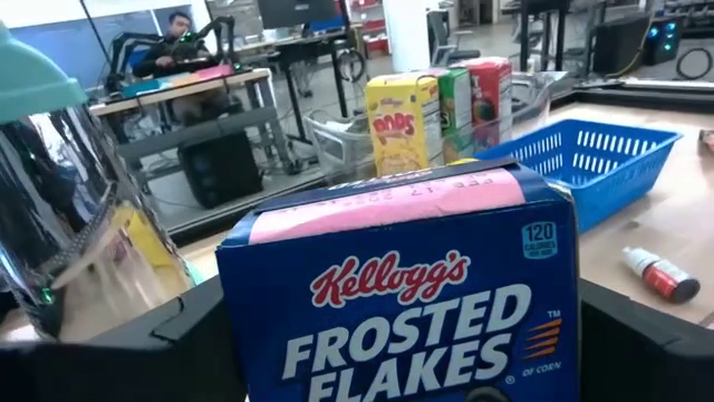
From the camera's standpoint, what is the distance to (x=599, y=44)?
137.23 inches

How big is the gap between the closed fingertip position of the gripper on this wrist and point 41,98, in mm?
238

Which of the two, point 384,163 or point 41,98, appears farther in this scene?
point 384,163

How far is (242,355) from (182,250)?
1.251 feet

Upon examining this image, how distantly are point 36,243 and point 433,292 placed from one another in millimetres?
273

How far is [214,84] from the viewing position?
8.998 ft

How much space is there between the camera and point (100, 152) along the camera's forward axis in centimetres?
24.8

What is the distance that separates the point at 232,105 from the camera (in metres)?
2.907

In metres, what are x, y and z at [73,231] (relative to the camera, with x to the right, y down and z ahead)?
(-0.192, 0.018, 0.239)

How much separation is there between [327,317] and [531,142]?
0.381 meters

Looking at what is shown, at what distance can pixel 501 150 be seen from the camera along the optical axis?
14.54 inches

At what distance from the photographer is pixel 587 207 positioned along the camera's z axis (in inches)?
11.19

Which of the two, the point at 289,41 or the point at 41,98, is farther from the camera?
the point at 289,41

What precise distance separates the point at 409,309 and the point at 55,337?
0.299 meters

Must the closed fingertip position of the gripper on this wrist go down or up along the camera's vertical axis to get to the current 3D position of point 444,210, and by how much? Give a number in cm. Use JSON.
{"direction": "up", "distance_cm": 1.8}

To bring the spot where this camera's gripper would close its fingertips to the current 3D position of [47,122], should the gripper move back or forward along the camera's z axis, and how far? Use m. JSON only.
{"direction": "forward", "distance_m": 0.108}

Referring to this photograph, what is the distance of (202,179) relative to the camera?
2614 millimetres

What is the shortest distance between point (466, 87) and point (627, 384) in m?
0.399

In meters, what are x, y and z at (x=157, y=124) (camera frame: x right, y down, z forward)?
(-1.670, -0.661, 2.963)

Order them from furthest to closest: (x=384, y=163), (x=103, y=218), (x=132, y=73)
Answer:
(x=132, y=73), (x=384, y=163), (x=103, y=218)

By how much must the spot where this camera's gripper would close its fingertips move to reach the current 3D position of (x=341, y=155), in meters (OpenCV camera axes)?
(-0.032, -0.077, 0.322)

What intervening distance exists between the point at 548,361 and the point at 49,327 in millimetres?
315

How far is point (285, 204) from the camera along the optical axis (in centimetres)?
7.9

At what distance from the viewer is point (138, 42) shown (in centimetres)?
292.3

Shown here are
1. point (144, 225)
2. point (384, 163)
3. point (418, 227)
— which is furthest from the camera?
point (384, 163)

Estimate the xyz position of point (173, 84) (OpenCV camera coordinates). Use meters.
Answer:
(-1.403, -0.905, 2.698)

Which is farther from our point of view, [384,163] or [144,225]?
[384,163]
